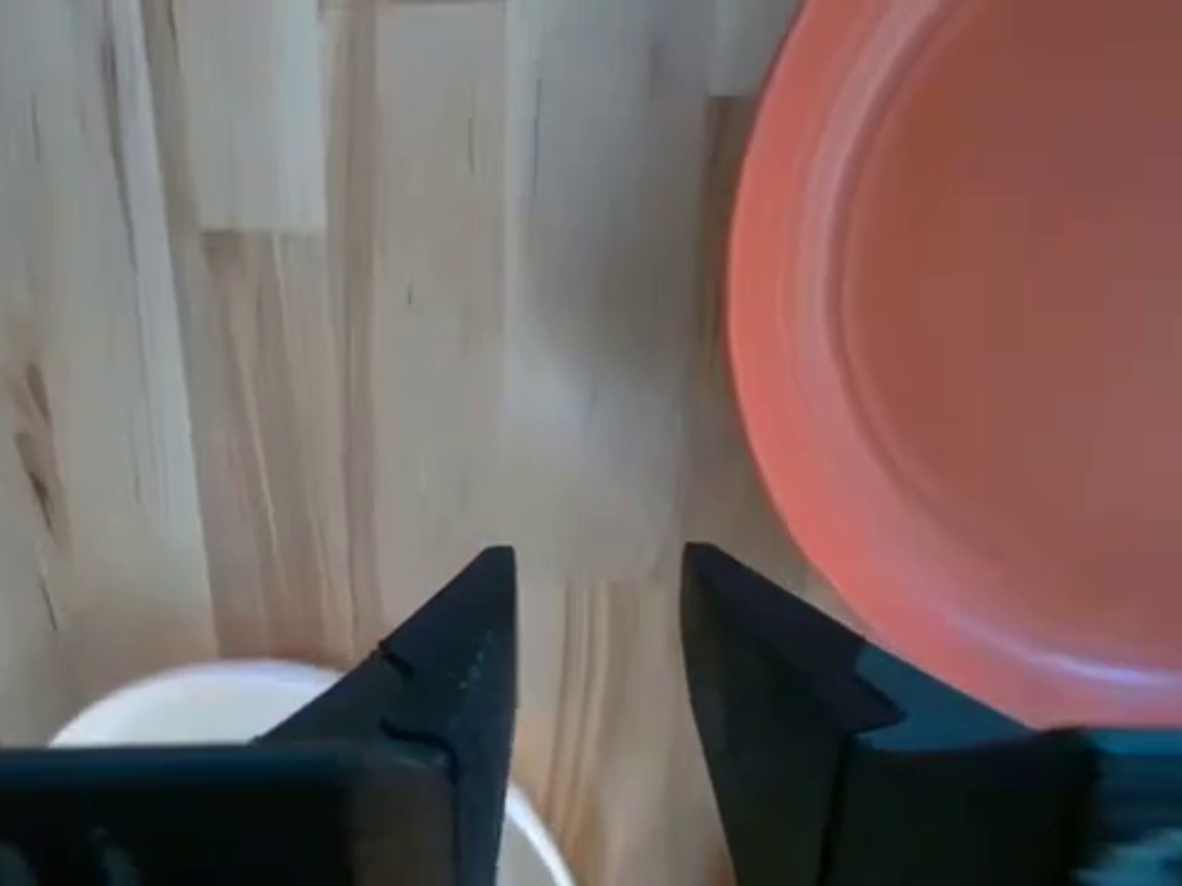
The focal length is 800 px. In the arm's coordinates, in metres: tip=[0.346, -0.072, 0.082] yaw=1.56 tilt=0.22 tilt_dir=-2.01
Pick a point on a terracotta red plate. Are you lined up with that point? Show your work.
Terracotta red plate: at (1018, 232)
Where the gripper would land: (644, 421)
Error right in the image ≈ 0.077 m
Error up in the image ≈ 0.046 m
Image right, in the arm's axes = (cos(yaw), sin(yaw)) = (cos(1.56), sin(1.56)) = (0.011, 1.000)
Image up, in the arm's axes = (-sin(yaw), cos(yaw)) = (-1.000, 0.011)
Move = error right × image right + error up × image up = 0.077 × (0.011, 1.000) + 0.046 × (-1.000, 0.011) = (-0.045, 0.078) m
Goal = tip + move = (0.346, -0.072) + (-0.045, 0.078) = (0.301, 0.006) m
Distance to move = √((-0.045)² + 0.078²) = 0.090 m
Lined up (within 0.02 m)? 0.090 ≥ 0.02, so no
